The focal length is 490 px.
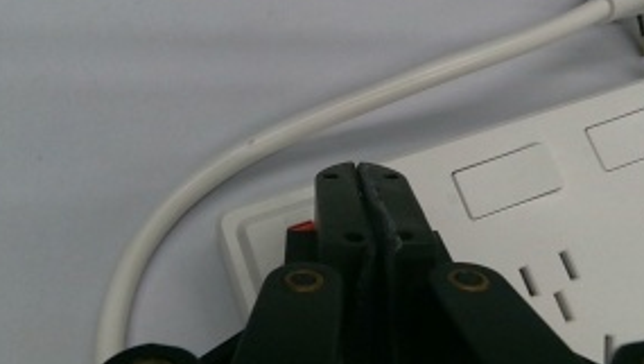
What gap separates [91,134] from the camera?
14.7 centimetres

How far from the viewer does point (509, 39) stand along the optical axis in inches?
5.79

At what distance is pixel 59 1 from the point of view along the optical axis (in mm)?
157

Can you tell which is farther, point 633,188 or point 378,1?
point 378,1

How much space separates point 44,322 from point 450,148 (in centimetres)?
12.0

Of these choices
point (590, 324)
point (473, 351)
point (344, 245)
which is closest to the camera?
point (473, 351)

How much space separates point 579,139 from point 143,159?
12.7cm

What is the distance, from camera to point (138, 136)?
14.9cm

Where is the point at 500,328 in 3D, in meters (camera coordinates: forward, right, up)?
(0.062, 0.023, -0.019)

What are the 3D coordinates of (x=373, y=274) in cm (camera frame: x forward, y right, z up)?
(8.2, 0.9, -1.6)

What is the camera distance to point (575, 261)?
0.129 m

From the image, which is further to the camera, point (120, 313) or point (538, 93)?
point (538, 93)

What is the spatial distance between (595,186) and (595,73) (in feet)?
0.205

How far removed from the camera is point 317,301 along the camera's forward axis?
0.068 m

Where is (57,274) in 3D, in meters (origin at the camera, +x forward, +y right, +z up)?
(0.134, -0.073, -0.026)

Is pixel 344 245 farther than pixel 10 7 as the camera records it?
No

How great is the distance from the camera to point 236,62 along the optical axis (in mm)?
160

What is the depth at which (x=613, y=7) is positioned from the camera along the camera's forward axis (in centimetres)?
15.6

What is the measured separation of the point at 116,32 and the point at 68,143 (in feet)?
0.128

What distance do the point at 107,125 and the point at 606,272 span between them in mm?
148

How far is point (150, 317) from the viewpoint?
135 mm

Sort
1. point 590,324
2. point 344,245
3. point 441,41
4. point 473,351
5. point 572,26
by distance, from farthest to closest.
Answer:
1. point 441,41
2. point 572,26
3. point 590,324
4. point 344,245
5. point 473,351
